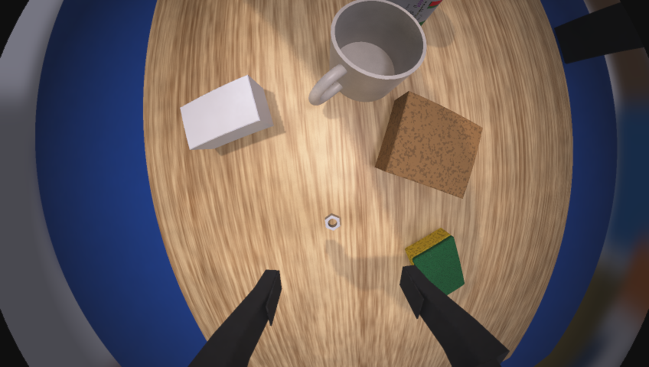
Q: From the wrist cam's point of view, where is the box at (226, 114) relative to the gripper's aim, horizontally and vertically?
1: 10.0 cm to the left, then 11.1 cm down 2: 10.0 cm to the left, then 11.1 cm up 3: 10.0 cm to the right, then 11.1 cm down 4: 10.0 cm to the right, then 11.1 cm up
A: 2
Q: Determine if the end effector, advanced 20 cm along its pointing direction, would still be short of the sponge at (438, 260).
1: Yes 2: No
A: 2
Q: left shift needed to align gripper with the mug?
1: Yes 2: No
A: 2
